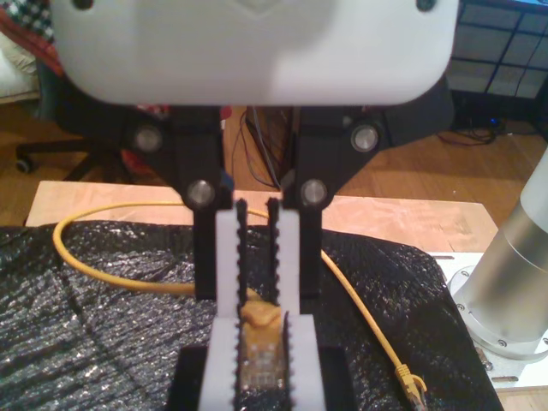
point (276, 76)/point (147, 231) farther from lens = point (147, 231)
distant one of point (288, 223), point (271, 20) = point (288, 223)
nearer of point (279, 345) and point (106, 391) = point (279, 345)
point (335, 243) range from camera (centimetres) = 52.4
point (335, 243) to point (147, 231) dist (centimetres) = 18.3
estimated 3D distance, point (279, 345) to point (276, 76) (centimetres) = 6.5
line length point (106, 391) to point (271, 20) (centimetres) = 34.5
